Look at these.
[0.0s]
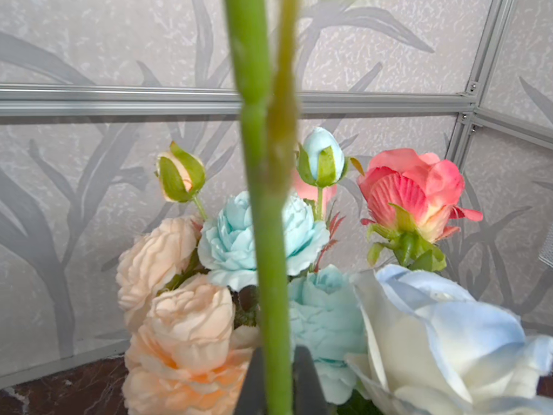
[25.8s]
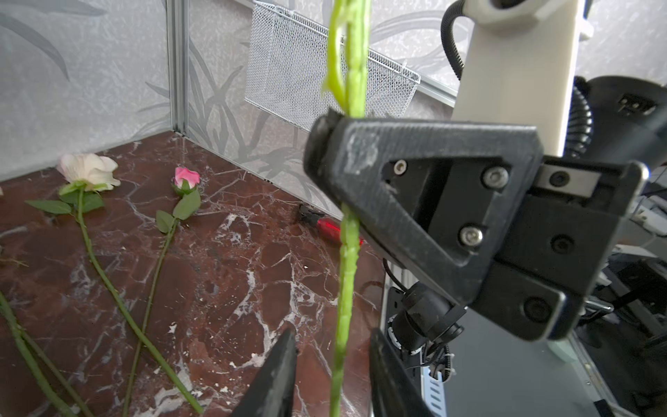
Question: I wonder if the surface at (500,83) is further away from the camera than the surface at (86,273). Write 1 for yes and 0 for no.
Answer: 0

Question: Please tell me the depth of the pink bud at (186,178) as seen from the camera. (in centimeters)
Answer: Approx. 50.3 cm

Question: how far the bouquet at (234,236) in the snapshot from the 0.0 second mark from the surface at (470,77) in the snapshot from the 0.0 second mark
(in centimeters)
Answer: Approx. 79.1 cm

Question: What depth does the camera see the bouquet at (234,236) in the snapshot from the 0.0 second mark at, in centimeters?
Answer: Approx. 18.3 cm

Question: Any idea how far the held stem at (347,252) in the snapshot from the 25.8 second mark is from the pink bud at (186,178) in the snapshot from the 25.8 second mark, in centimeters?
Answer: Approx. 53.9 cm

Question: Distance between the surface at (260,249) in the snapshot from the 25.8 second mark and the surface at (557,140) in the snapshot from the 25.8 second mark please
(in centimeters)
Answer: Approx. 47.8 cm

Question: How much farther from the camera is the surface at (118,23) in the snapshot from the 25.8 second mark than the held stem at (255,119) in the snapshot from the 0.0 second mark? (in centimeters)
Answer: 43.7 cm

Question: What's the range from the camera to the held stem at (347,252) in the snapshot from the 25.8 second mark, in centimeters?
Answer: Approx. 7.5 cm

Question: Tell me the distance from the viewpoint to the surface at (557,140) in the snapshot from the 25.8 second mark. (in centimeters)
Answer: Approx. 9.8 cm

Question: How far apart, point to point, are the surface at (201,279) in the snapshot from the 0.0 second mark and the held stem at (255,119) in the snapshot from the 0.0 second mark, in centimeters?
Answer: Approx. 15.7 cm

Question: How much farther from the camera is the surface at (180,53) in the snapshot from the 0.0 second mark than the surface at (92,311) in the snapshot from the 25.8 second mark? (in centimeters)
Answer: 16.8 cm

